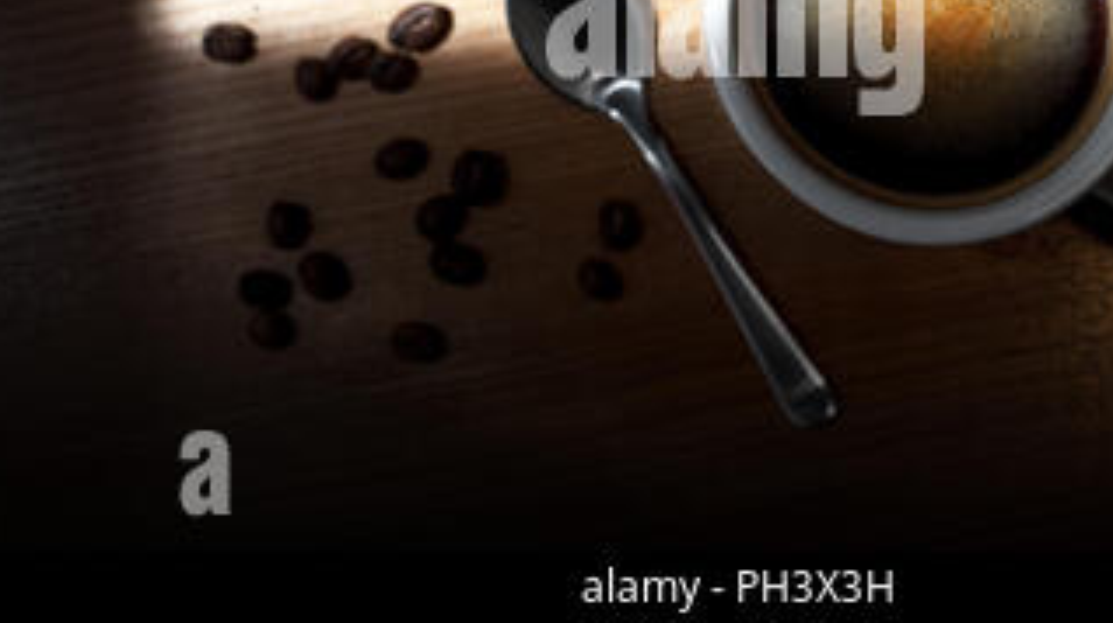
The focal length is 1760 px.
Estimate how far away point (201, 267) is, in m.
0.37
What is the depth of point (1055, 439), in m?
0.36
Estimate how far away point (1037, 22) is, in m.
0.34
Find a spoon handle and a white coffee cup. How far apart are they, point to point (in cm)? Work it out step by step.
Spoon handle: pixel (733, 278), depth ≈ 35.0 cm
White coffee cup: pixel (1093, 145), depth ≈ 32.2 cm
Difference in the image plane ≈ 7.1 cm
Depth difference = 35.0 - 32.2 = 2.8 cm
Distance = √(difference in the image plane² + depth difference²) = √(7.1² + 2.8²) = 7.6 cm
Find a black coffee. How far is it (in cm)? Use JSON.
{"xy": [967, 19], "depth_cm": 34.1}
